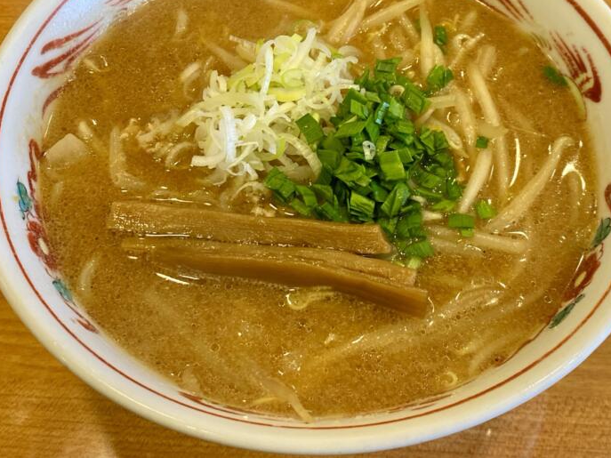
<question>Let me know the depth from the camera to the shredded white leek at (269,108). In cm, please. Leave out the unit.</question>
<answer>28.4</answer>
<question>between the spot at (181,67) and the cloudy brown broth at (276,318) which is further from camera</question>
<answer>spot at (181,67)</answer>
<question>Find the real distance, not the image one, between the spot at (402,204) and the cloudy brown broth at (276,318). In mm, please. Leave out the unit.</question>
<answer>50</answer>
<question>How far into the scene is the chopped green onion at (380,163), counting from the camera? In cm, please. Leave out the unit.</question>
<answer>27.2</answer>
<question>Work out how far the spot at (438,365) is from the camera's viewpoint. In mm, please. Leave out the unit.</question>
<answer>260</answer>
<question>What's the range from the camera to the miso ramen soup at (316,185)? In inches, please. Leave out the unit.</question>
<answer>10.9</answer>
